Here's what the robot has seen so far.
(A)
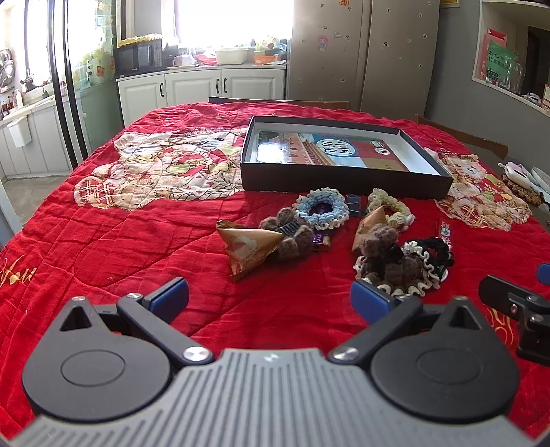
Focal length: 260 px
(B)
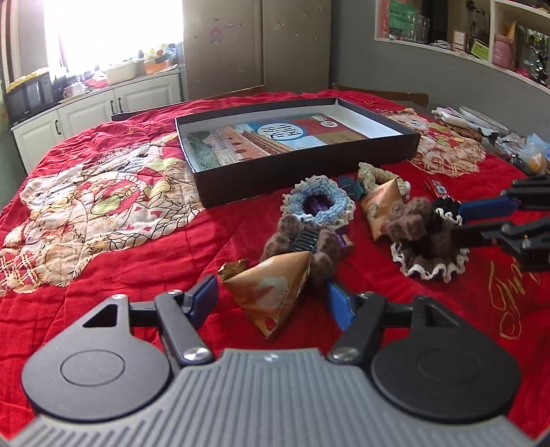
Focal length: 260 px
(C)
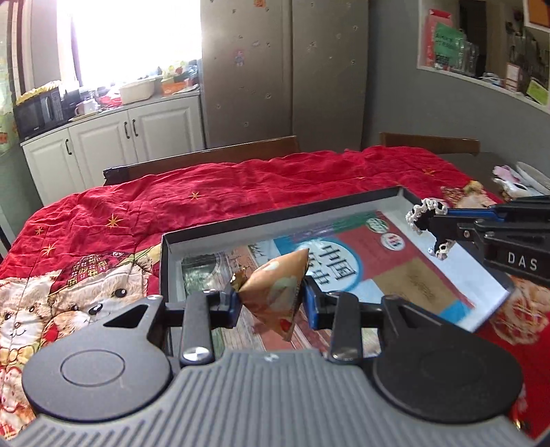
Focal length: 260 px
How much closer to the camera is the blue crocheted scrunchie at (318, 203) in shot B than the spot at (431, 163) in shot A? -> 5 inches
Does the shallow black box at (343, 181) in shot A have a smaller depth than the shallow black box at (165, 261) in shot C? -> no
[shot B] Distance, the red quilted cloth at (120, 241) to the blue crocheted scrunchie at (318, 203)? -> 7 inches
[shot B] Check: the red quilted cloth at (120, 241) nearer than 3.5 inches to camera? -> no
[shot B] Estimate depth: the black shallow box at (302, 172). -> 11 inches
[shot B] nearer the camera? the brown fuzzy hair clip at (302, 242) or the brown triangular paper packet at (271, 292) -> the brown triangular paper packet
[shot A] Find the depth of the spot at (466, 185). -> 15 inches
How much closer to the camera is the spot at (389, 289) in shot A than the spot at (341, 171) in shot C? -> 10 inches
